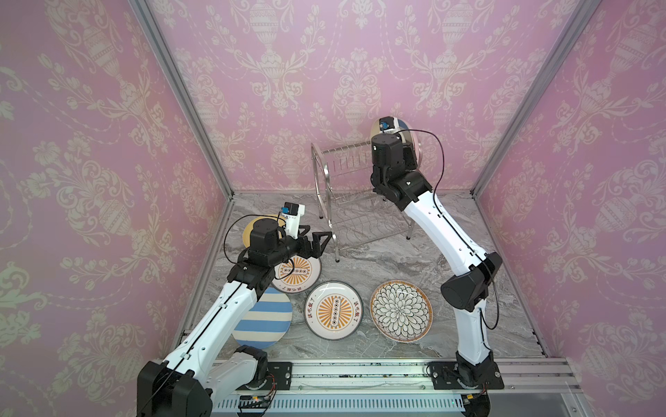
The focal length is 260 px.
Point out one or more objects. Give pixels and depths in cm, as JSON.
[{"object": "small electronics board", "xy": [246, 401], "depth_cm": 74.6}]
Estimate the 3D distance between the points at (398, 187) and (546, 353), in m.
0.80
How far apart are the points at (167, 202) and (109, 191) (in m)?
0.21
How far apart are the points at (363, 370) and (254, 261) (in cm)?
48.2
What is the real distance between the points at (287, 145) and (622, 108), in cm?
101.7
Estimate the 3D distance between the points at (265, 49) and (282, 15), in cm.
11.1
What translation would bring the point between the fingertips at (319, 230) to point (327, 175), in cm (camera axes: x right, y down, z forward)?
2.5, -16.3, -0.5
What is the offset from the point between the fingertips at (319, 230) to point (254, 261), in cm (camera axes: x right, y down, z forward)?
-14.0, 6.3, -16.2
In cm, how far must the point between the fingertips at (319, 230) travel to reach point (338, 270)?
27.5
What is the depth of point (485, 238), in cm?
107.0
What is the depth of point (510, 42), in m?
0.78
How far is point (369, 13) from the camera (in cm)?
72.9
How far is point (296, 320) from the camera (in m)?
0.86
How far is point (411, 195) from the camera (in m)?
0.55
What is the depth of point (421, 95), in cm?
91.5
